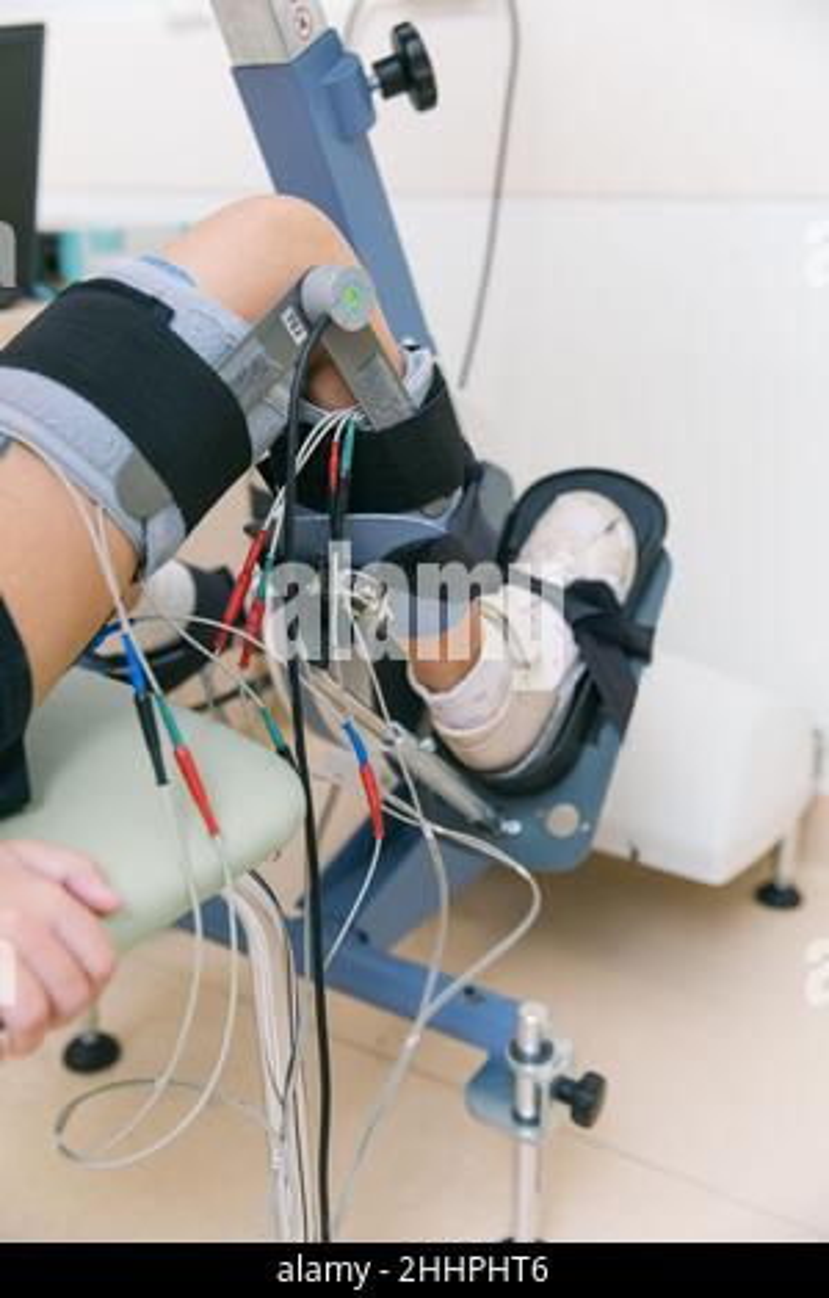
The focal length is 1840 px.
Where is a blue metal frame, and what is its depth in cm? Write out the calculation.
Location: (332, 161)
Edge pixels: (286, 64), (424, 343)
Size in pixels = sqrt((424 - 286)**2 + (343 - 64)**2) = 311 px
Actual size ~ 28.0 cm
Depth = focal length * actual size / size in pixels = 1840 * 28.0 / 311 = 165.7 cm
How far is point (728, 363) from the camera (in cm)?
213.5
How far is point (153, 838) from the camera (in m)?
1.206
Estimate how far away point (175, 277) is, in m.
1.272
